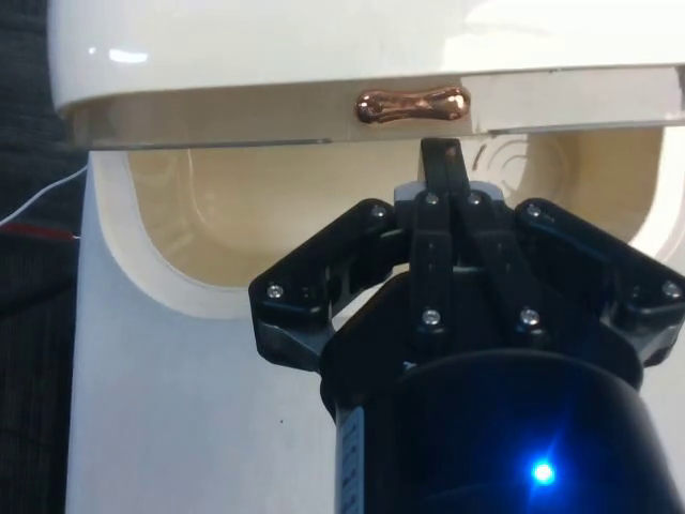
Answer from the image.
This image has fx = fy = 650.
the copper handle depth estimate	0.254 m
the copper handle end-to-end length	0.045 m
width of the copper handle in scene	0.010 m
